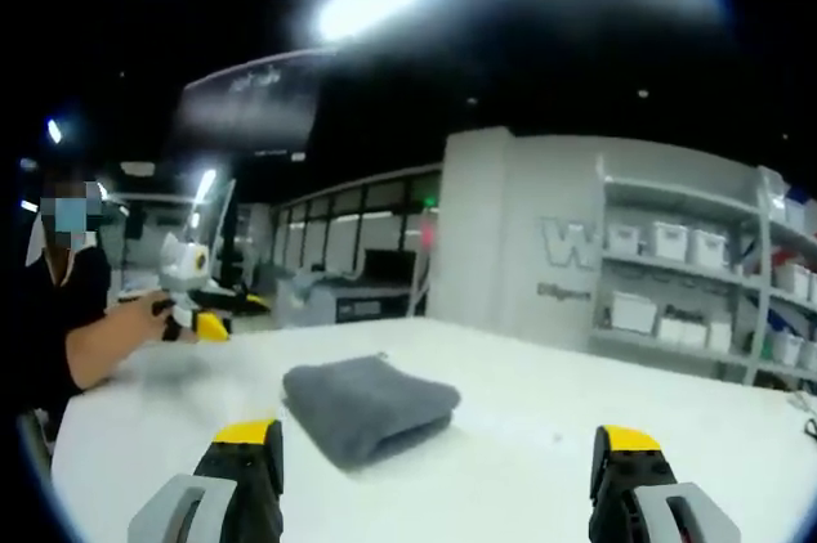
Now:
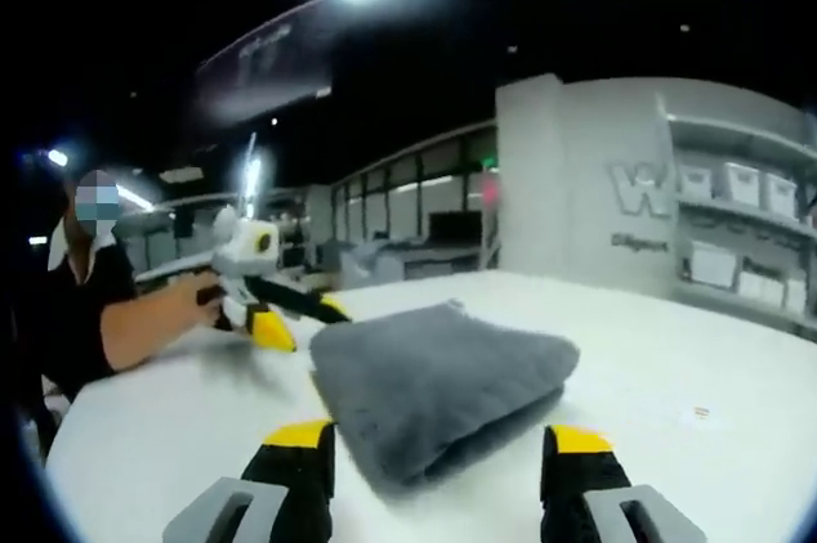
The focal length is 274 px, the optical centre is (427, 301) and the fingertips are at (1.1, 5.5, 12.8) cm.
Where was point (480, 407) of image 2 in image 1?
[396, 420]
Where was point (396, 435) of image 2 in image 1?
[349, 434]
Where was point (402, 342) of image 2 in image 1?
[343, 382]
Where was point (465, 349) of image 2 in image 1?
[389, 390]
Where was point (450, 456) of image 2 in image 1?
[380, 449]
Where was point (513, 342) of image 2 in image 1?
[418, 386]
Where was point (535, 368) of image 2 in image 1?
[431, 403]
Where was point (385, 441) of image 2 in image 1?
[343, 438]
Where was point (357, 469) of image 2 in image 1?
[325, 455]
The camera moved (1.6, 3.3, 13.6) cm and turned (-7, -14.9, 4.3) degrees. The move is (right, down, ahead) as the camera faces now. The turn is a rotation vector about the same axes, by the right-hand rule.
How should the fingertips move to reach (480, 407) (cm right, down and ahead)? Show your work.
Match in image 1: (396, 420)
Lens distortion: too large to triangulate
Estimated depth ≈ 14.5 cm
Right of the camera ≈ 3.0 cm
Down from the camera ≈ 6.0 cm
Offset = (right, down, depth) - fingertips = (3.0, 6.0, 14.5) - (1.1, 5.5, 12.8) = (1.9, 0.5, 1.7) cm
Between the fingers? no
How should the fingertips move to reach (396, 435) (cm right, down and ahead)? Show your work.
Match in image 1: (349, 434)
Lens distortion: too large to triangulate
Estimated depth ≈ 13.5 cm
Right of the camera ≈ -1.7 cm
Down from the camera ≈ 7.3 cm
Offset = (right, down, depth) - fingertips = (-1.7, 7.3, 13.5) - (1.1, 5.5, 12.8) = (-2.8, 1.8, 0.7) cm
Between the fingers? maybe
